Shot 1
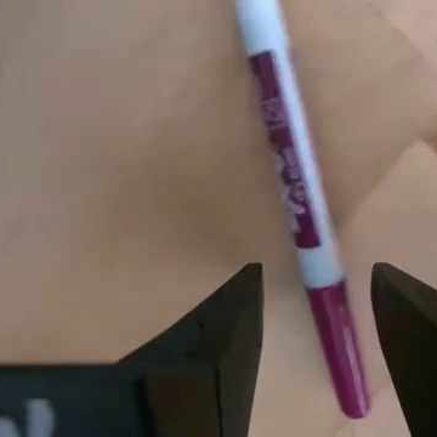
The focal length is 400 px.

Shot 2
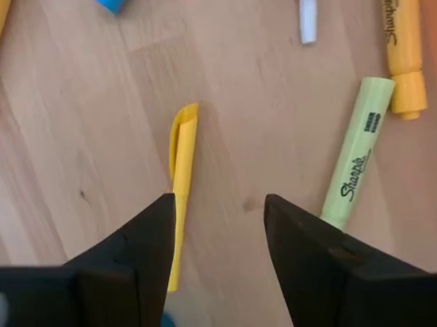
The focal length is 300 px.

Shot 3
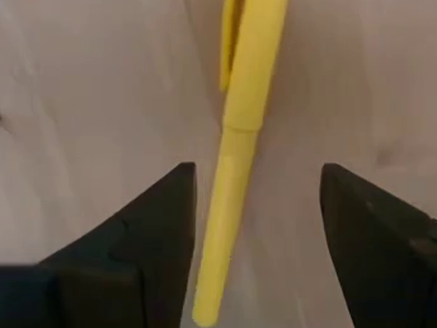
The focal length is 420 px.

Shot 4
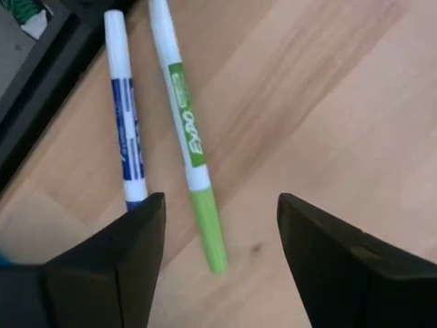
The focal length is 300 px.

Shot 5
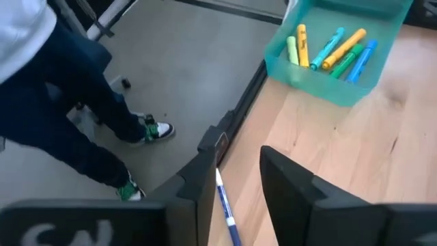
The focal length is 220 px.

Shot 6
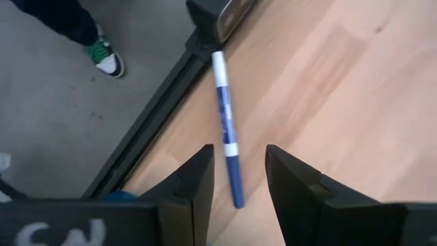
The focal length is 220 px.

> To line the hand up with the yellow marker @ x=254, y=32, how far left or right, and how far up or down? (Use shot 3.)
3 millimeters left / 38 millimeters up.
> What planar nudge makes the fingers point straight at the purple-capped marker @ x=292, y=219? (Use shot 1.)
6 millimeters left / 18 millimeters up.
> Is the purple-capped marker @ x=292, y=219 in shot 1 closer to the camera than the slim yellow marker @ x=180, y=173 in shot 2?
Yes.
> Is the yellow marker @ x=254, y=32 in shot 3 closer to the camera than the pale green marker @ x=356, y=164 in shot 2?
Yes.
